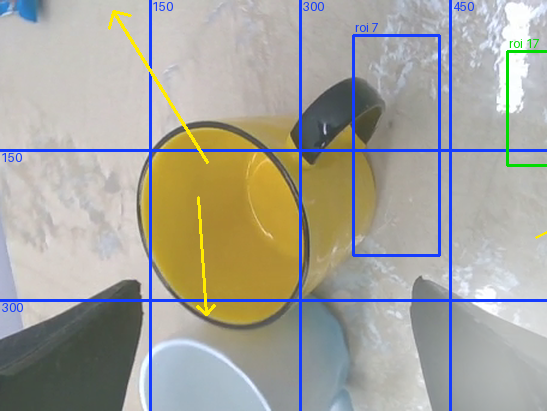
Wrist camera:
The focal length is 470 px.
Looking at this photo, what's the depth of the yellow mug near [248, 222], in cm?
27.5

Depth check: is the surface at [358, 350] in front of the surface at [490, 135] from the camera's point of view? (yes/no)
No

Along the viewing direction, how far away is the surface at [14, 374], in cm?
7.8

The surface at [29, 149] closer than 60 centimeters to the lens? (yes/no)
Yes

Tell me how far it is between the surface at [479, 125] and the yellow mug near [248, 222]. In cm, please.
13.2

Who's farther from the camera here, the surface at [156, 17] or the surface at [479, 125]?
surface at [156, 17]

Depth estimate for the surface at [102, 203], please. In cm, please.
36.3

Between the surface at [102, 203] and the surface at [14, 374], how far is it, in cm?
29.9

